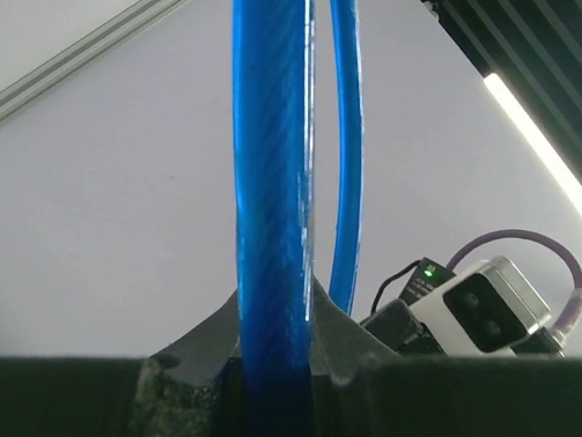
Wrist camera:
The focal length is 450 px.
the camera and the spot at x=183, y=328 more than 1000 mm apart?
no
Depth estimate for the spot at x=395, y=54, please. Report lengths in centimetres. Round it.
~82 cm
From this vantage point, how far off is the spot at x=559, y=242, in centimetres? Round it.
~82 cm
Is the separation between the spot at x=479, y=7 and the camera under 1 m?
no
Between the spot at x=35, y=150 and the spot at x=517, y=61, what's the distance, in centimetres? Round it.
~228 cm
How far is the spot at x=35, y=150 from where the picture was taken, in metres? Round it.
~0.73 m
